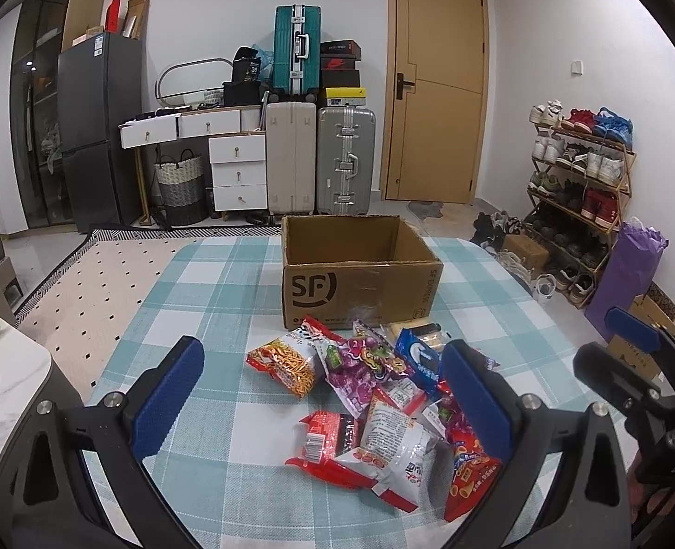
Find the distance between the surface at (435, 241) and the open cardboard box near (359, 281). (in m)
I'd say 0.404 metres.

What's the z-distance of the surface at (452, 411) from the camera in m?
Somewhere near 0.258 metres.

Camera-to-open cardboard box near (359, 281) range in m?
Looks like 0.373 metres.

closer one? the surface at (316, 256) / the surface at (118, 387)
The surface at (118, 387), by the look of it.

